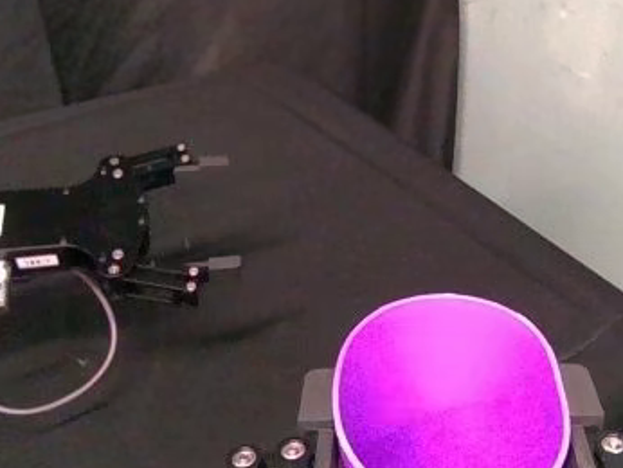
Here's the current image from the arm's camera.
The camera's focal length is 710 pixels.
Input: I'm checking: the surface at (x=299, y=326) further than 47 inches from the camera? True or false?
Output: false
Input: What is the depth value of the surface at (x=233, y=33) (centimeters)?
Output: 88.2 centimeters
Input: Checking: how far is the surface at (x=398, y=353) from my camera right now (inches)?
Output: 6.6 inches
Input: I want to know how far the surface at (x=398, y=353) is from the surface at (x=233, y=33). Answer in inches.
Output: 30.6 inches
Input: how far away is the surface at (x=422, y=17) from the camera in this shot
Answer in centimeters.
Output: 96.5 centimeters
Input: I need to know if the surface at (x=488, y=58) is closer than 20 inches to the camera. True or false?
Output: false
